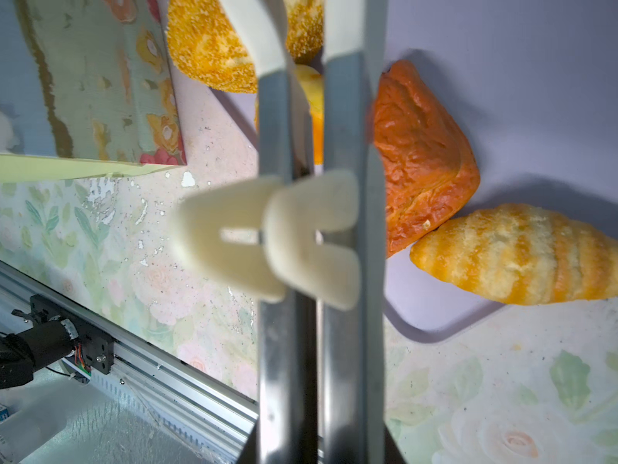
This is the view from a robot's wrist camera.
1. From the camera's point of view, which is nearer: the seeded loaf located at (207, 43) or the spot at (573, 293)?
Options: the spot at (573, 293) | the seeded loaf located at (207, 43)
the spot at (573, 293)
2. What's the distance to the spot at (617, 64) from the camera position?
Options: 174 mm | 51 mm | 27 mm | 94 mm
174 mm
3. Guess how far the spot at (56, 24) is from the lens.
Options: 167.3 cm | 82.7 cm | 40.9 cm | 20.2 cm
20.2 cm
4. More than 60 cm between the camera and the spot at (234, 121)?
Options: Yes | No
No
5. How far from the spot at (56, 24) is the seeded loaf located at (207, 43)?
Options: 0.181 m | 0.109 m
0.109 m
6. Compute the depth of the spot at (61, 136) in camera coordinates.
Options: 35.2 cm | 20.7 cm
20.7 cm
